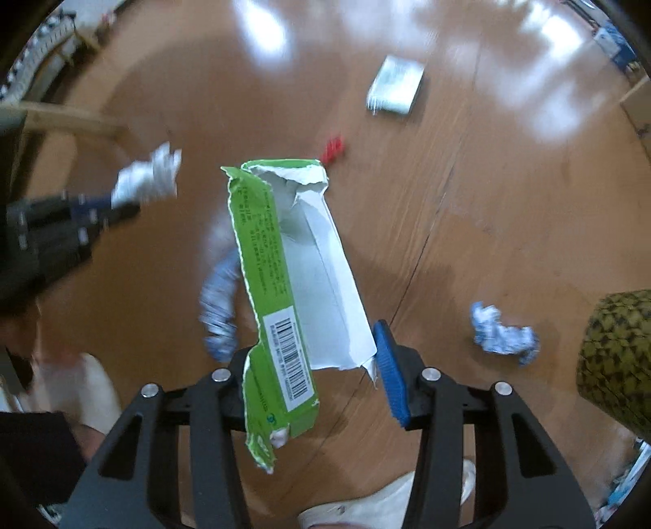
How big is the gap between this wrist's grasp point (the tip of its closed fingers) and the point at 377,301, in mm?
125

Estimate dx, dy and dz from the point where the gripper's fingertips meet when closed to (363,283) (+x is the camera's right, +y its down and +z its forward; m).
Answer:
(0.035, -0.020, 0.117)

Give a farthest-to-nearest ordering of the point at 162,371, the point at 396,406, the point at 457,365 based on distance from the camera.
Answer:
the point at 162,371, the point at 457,365, the point at 396,406

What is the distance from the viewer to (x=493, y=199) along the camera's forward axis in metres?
0.24

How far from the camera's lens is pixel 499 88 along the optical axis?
0.24 m

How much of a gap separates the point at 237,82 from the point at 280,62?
0.07 m

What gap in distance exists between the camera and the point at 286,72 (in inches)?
10.78

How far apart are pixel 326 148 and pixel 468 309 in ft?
0.77

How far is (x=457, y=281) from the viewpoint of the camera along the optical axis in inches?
9.33

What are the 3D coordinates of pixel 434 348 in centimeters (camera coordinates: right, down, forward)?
(11.3, 8.5, 23.5)

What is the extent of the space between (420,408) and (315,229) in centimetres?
8.5

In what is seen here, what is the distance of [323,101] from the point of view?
26.4 cm

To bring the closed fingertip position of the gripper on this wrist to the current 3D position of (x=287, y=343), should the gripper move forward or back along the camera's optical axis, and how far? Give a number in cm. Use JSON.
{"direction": "back", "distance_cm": 4.5}

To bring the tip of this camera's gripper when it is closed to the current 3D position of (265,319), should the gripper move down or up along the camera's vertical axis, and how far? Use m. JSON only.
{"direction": "up", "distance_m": 0.019}

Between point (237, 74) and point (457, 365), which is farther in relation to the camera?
point (237, 74)

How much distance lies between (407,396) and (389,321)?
0.17 metres

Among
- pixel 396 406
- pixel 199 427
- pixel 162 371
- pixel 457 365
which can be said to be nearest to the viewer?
pixel 199 427

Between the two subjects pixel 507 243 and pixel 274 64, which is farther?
pixel 274 64

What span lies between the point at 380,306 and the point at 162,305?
266 millimetres

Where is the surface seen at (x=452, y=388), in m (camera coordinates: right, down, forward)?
(0.041, 0.040, 0.068)

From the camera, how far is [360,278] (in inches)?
9.73

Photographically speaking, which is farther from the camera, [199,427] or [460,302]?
[460,302]

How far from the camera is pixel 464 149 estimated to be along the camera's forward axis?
0.801 feet

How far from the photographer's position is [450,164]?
0.804 feet

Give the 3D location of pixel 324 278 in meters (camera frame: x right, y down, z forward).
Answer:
(-0.001, 0.005, 0.112)

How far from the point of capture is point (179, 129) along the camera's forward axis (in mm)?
285

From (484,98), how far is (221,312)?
17.55 inches
